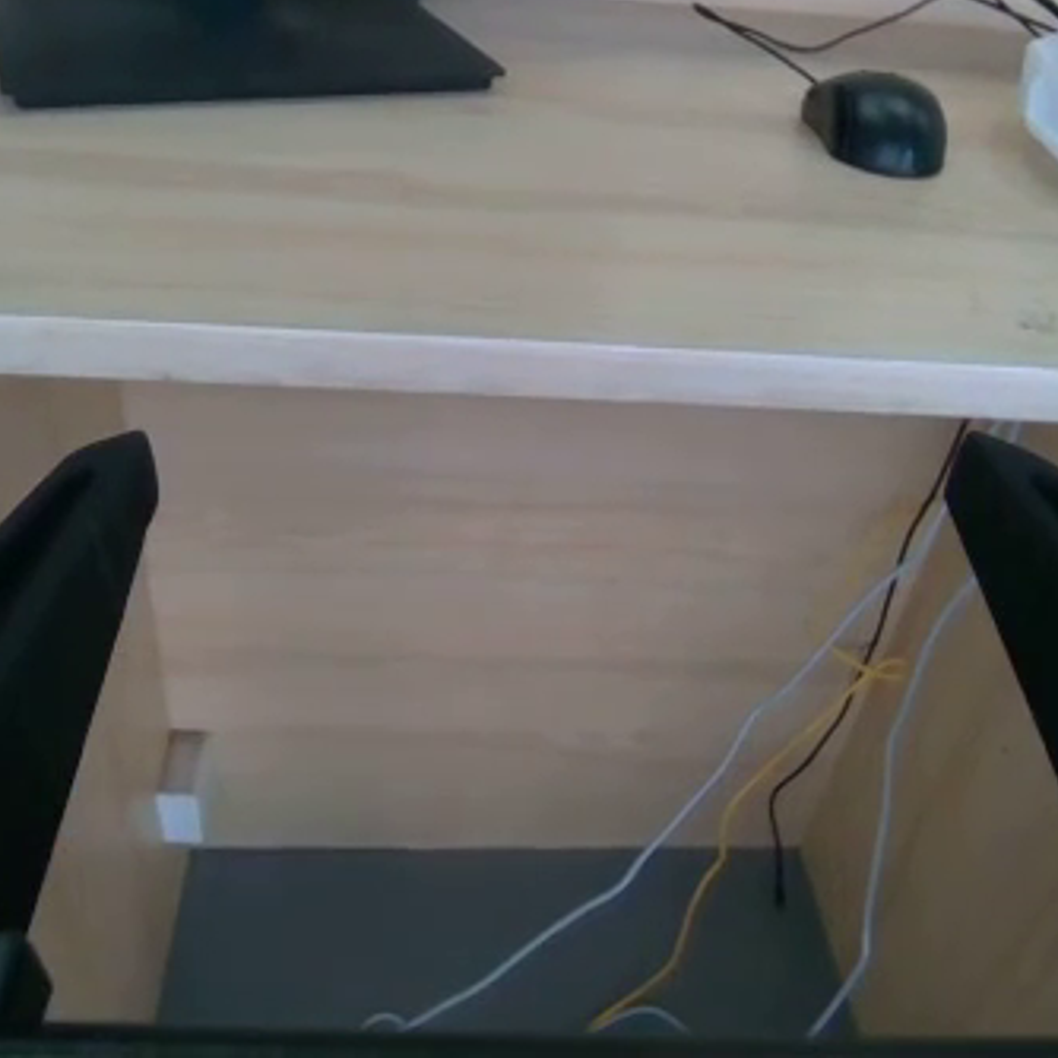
**Question:** Let's figure out how wide the black mouse is. Answer in metres. Roughly is fine. Answer in JSON.
**Answer:** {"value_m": 0.06}

